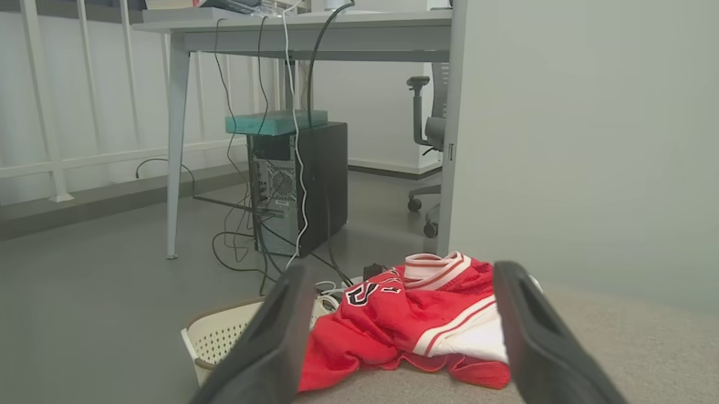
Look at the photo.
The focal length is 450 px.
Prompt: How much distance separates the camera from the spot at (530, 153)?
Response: 84.0 centimetres.

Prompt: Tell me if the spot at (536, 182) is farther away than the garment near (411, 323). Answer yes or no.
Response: Yes.

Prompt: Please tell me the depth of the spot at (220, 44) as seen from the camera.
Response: 133.7 centimetres.

